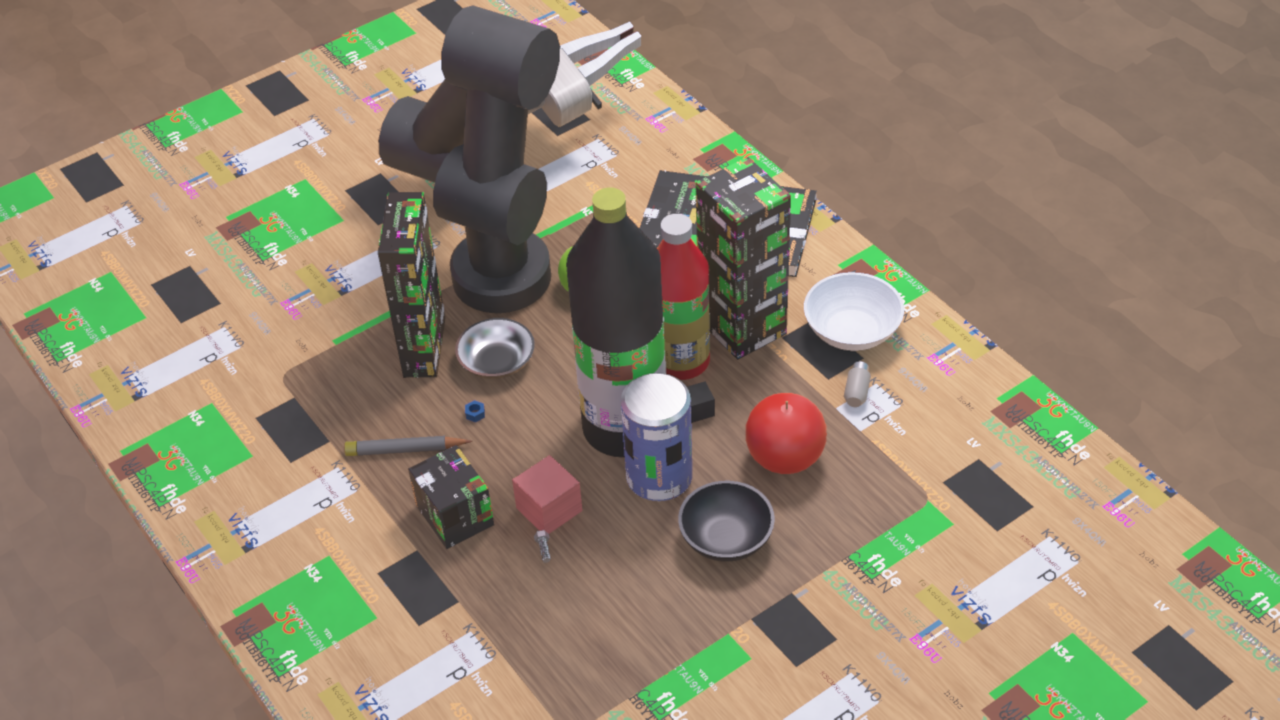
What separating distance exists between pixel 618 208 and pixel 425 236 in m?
0.299

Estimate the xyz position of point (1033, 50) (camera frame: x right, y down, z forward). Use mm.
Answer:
(732, -576, 3315)

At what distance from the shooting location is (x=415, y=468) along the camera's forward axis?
1.718 meters

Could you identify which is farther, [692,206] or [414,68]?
[414,68]

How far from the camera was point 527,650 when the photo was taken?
164.3cm

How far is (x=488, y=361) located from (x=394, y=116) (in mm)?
308

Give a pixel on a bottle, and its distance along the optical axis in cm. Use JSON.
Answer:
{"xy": [684, 300], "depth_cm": 177.5}

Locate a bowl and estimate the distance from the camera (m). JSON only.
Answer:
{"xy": [853, 310], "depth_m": 1.915}

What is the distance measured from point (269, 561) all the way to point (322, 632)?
4.09 inches

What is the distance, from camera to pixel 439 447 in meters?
1.801

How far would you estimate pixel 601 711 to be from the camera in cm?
159.6

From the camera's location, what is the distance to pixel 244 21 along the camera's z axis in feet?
11.400

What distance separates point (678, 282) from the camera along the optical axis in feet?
5.773

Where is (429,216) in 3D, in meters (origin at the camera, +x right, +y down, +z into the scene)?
(-0.242, -0.165, 2.049)

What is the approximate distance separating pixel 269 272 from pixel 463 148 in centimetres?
30.1

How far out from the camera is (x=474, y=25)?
1.771 meters

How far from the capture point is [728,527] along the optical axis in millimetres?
1725

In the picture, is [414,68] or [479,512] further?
[414,68]

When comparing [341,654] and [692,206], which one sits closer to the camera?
[341,654]
